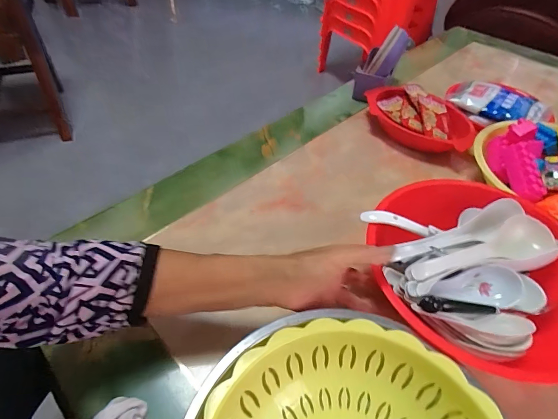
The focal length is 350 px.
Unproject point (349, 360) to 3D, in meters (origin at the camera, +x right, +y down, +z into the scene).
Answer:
(0.068, 0.145, 0.338)

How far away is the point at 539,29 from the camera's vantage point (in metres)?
1.36

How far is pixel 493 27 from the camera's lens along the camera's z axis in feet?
4.55

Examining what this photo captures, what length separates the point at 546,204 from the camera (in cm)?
46.3

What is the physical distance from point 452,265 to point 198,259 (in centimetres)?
25.6

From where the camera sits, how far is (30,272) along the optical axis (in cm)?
26.9

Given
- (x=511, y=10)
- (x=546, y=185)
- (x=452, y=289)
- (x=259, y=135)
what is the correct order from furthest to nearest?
(x=511, y=10)
(x=259, y=135)
(x=546, y=185)
(x=452, y=289)

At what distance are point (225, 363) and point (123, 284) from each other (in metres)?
0.11

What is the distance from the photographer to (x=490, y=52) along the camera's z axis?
93.4 cm

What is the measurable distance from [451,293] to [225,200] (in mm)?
323

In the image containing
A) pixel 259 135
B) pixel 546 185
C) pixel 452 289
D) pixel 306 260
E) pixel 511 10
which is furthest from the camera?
pixel 511 10

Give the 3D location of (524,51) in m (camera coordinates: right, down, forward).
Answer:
(0.663, -0.426, 0.946)

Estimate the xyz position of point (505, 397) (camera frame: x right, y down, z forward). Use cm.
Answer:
(23.5, 19.4, 36.3)

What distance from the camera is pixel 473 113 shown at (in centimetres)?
67.3

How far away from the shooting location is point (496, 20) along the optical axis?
136.8 cm

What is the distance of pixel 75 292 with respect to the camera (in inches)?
11.69

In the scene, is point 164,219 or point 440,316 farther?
point 164,219

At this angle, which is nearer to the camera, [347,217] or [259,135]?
[347,217]

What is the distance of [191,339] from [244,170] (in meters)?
0.30

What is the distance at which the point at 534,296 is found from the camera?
0.38 m

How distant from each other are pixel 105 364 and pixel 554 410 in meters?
0.46

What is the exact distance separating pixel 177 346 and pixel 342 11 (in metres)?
1.64

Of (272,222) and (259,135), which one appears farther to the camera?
(259,135)
